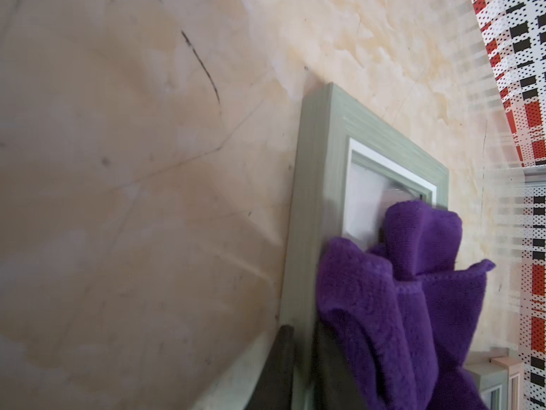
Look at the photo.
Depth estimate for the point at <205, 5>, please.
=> 9 centimeters
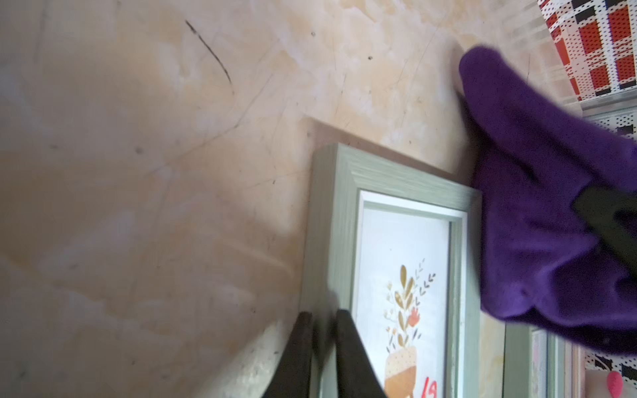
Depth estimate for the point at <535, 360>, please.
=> 24 centimeters
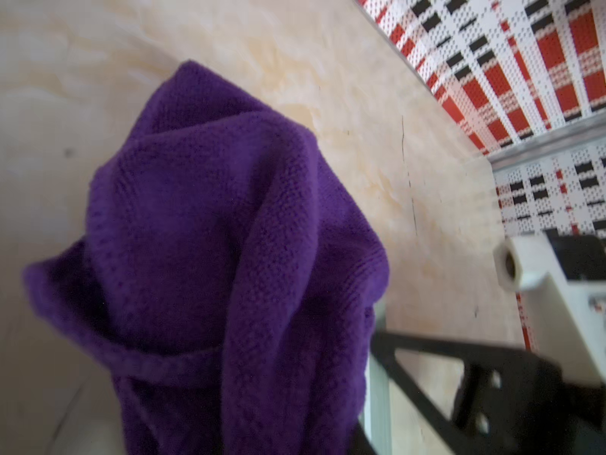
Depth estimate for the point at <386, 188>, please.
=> 27 centimeters
